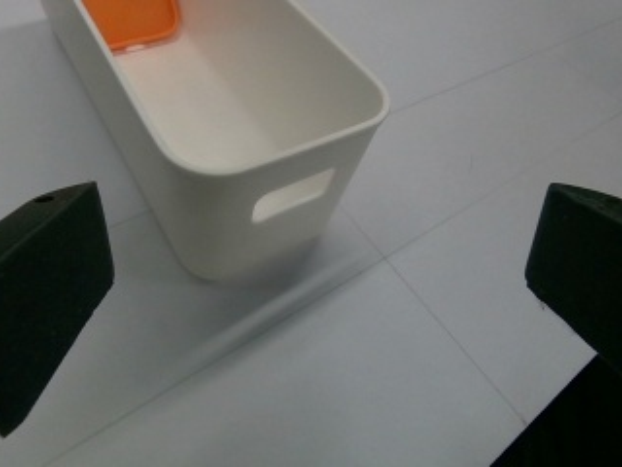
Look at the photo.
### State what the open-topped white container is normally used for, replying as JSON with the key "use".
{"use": "storing and organizing small items"}

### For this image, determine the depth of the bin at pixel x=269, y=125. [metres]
About 0.271 m.

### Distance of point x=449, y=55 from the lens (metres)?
About 0.380 m.

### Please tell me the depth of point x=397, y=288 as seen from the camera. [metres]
About 0.237 m.

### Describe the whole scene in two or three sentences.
A white plastic container with rounded corners and a slot in its end stands on a pale surface marked with thin lines. Something orange is visible inside it, towards the top of the photo. Dark gripper fingers reach in from the left and right edges.

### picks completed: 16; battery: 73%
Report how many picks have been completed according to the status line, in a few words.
16 picks completed

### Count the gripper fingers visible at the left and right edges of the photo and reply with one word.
Two

